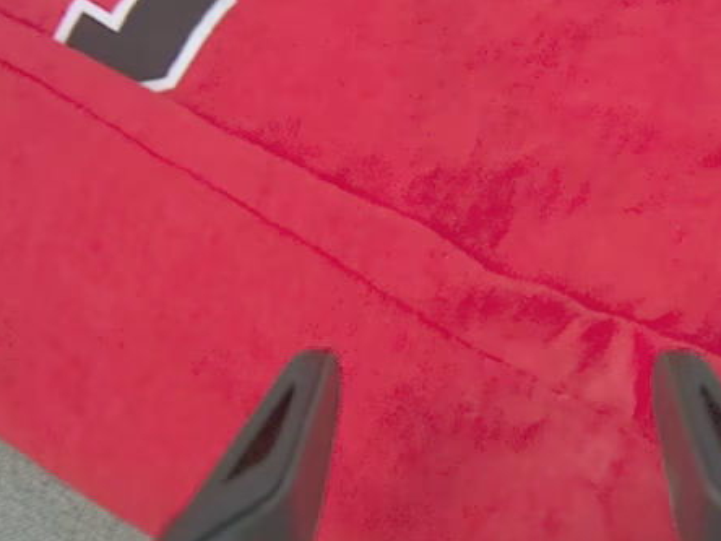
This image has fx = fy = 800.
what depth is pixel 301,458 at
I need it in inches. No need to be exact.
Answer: It's 4 inches away.
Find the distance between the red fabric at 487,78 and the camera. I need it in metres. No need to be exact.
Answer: Somewhere near 0.16 metres.
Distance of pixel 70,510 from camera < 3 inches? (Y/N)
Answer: N.
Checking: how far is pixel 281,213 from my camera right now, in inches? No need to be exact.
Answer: Depth: 6 inches.
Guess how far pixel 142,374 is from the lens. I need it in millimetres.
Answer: It's about 158 millimetres away.
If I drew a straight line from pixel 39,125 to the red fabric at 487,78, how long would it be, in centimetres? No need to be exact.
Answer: Estimated: 9 centimetres.
